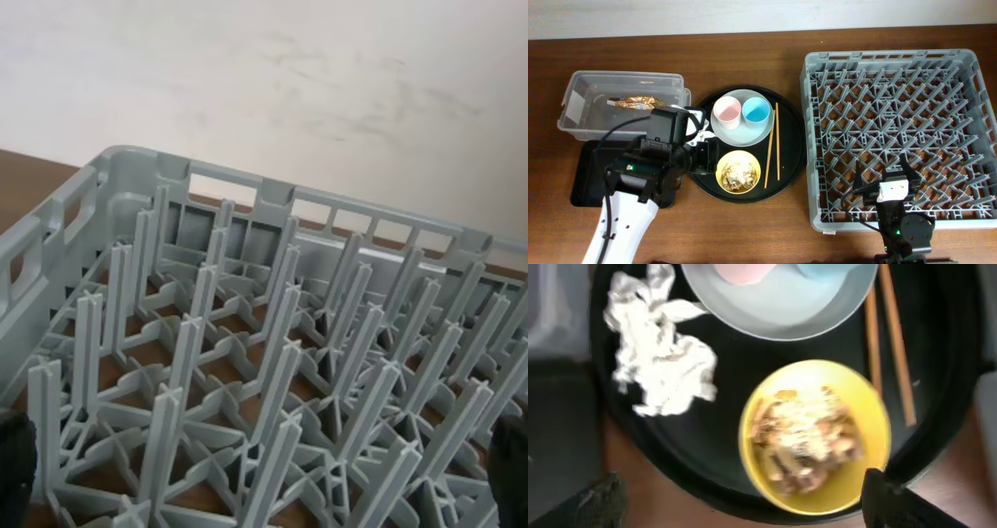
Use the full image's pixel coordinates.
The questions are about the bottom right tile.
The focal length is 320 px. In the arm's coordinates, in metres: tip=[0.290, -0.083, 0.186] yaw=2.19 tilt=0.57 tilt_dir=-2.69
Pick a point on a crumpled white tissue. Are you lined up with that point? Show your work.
Crumpled white tissue: pixel (660, 354)
Spot straight below the gripper: (723, 434)
Offset right in the picture: about -0.054 m
Offset up in the picture: about 0.068 m
Picture right, in the arm's axes = (cos(yaw), sin(yaw)) = (cos(2.19), sin(2.19)) = (-0.580, 0.814)
Picture up, in the arm's axes = (-sin(yaw), cos(yaw)) = (-0.814, -0.580)
Move = offset right * picture right + offset up * picture up = -0.054 * (-0.580, 0.814) + 0.068 * (-0.814, -0.580) = (-0.024, -0.083) m
Target = tip + move = (0.290, -0.083) + (-0.024, -0.083) = (0.266, -0.166) m
Length of the move = sqrt((-0.024)^2 + (-0.083)^2) = 0.086 m
Lined up (within 0.02 m)? 0.086 >= 0.02, so no
